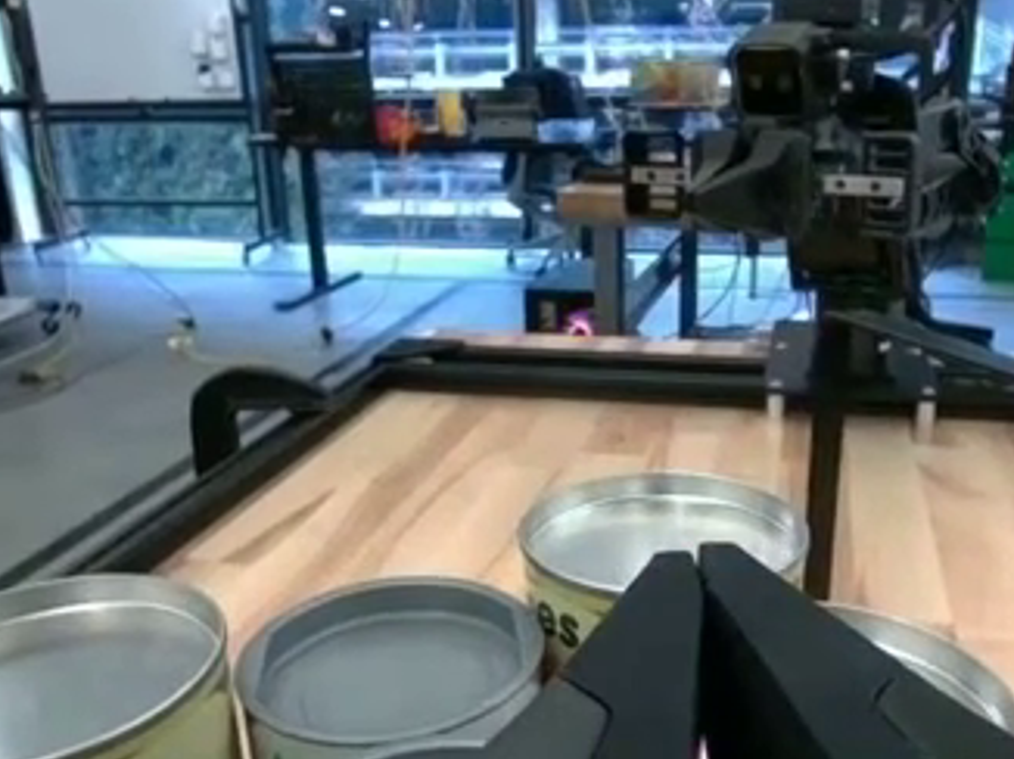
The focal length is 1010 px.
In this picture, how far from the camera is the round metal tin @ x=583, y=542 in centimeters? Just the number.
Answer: 24.8
